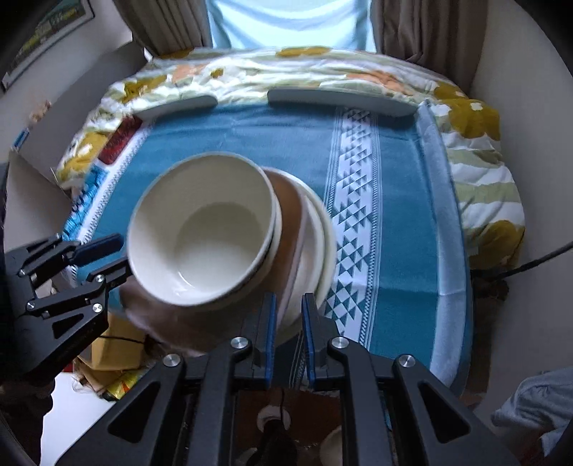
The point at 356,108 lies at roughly 12 in from the camera.
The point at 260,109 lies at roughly 13 in from the camera.
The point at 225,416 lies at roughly 2 in from the camera.
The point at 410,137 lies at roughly 11 in from the camera.
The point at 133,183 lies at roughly 12 in from the camera.
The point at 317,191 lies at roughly 10 in from the camera.
